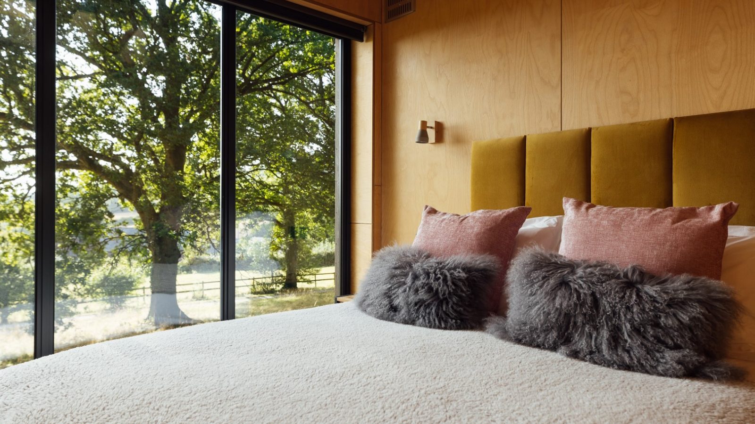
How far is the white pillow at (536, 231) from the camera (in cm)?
197.5
